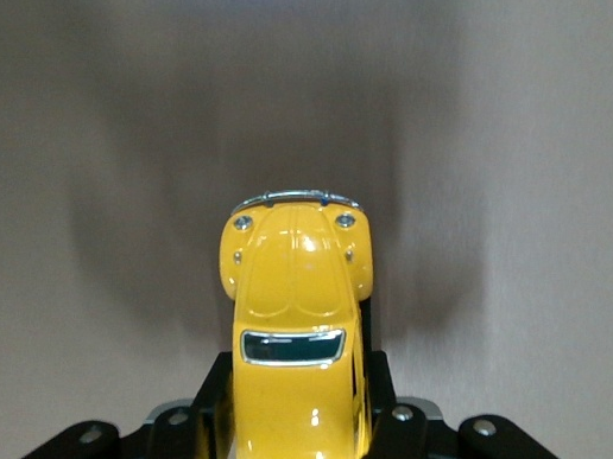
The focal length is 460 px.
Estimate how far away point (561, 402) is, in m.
0.154
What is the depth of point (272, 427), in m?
0.119
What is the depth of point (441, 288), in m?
0.150
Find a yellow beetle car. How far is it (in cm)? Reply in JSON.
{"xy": [295, 248], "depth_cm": 12.5}
